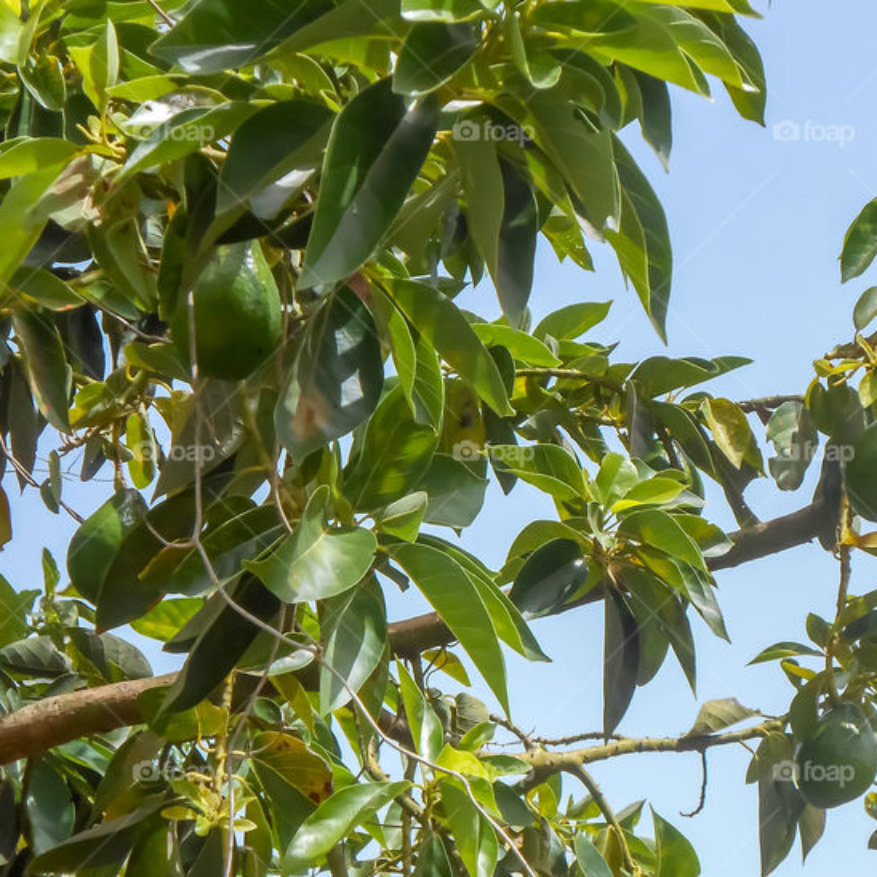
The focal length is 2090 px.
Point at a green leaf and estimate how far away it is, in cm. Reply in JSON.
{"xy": [365, 180], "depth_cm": 126.0}
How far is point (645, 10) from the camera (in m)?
1.269
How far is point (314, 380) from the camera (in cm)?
136.3
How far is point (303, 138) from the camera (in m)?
1.325
